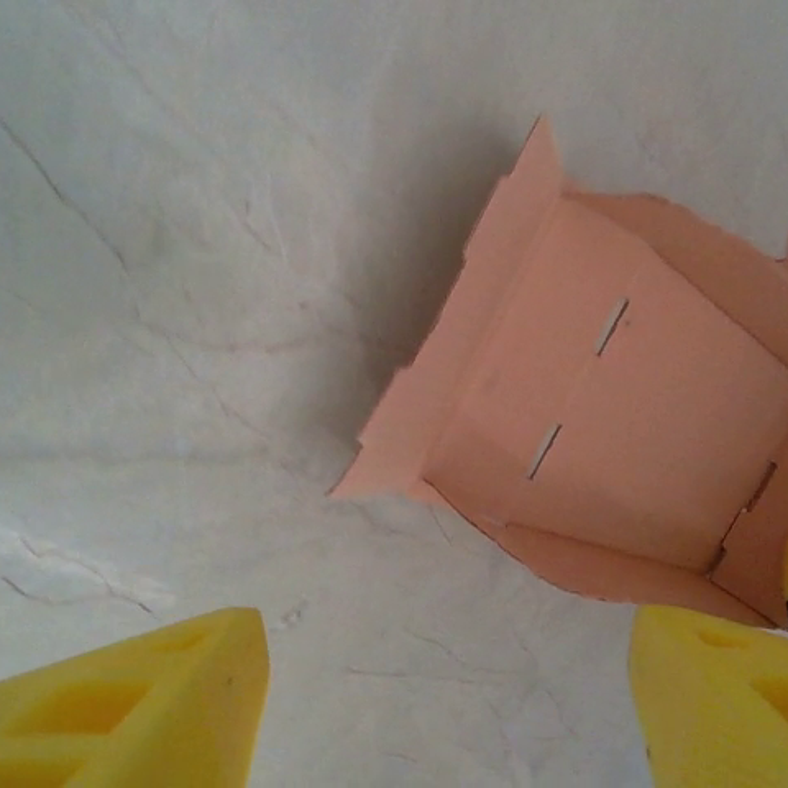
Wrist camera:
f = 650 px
what sideways move puts the gripper in line with the paper box near (636, 394)?
a. 7 cm left b. 7 cm right
b

Along the gripper's pointing direction, would the paper box near (636, 394) lie beyond a 30 cm advance?
a. Yes b. No
b

